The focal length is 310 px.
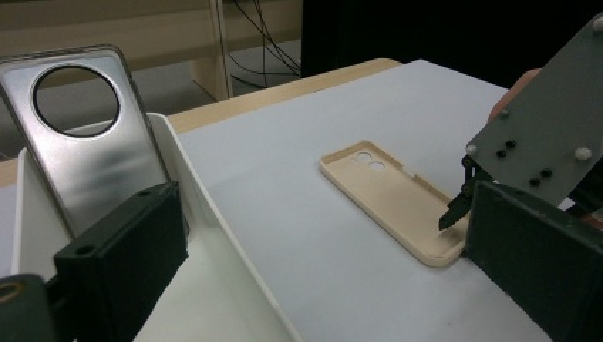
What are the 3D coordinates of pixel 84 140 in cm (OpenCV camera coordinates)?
(-16.1, -2.3, 22.7)

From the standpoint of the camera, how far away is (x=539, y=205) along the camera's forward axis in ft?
0.24

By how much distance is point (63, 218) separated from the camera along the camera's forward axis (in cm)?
22.3

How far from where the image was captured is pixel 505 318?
0.22 m

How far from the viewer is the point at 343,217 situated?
299mm

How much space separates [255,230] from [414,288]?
143 mm

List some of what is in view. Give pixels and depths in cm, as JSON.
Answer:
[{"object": "cream phone case", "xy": [387, 195], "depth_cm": 32.5}, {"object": "white tray", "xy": [206, 207], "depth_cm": 18.0}, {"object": "grey phone case", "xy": [86, 156], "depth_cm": 22.8}]

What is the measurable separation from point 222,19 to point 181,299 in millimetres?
1605

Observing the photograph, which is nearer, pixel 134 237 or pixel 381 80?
pixel 134 237

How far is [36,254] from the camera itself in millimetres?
163

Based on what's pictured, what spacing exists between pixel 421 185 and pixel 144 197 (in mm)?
309

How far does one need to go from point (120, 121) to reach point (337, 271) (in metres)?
0.21

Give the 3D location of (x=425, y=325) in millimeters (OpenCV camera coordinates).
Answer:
(90, 110, 219)

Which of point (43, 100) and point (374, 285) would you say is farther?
point (43, 100)

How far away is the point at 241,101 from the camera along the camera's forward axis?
1.754 feet

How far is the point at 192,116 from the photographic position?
0.49 meters

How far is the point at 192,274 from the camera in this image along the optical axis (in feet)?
0.80

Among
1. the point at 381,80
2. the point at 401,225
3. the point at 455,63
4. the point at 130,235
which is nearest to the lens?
the point at 130,235
